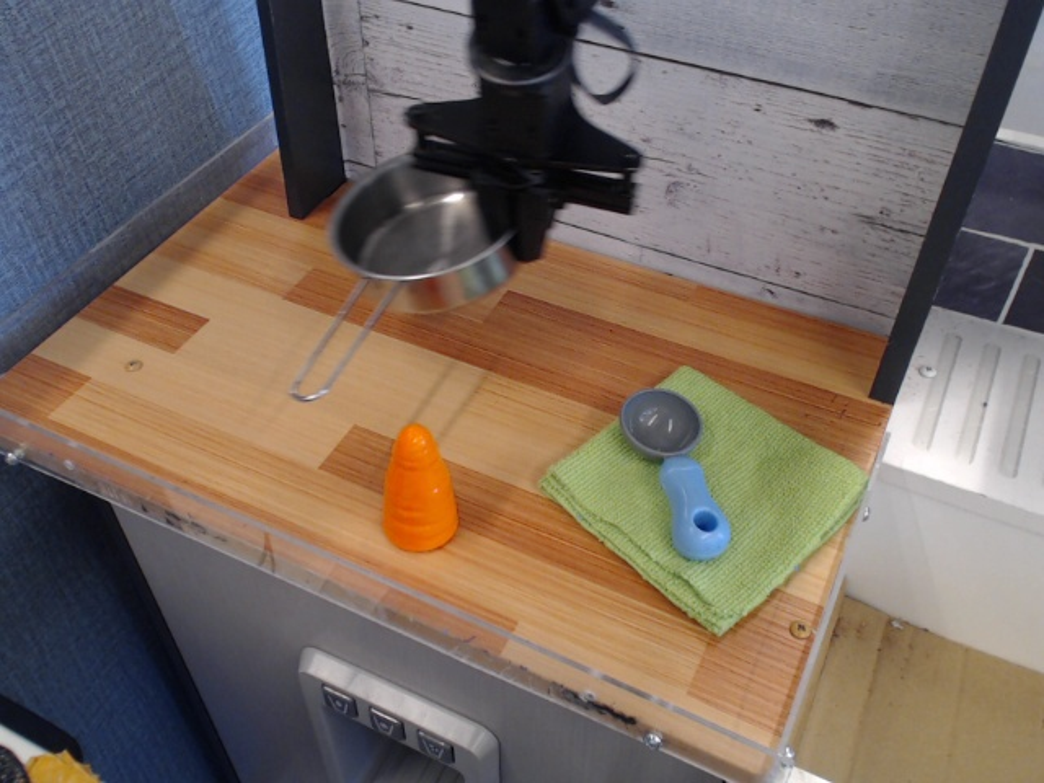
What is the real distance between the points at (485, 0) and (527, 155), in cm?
7.1
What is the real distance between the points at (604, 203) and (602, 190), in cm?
0.7
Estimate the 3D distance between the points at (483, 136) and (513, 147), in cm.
1.3
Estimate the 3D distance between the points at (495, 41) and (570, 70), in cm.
5.6
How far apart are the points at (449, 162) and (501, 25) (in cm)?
8.6
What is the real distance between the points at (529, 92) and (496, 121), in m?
0.023
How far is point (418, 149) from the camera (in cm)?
44.1
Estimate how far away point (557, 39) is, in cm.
37.7
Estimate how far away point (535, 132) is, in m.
0.401
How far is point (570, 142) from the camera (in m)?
0.417
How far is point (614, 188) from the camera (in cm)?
42.7
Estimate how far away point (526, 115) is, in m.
0.395
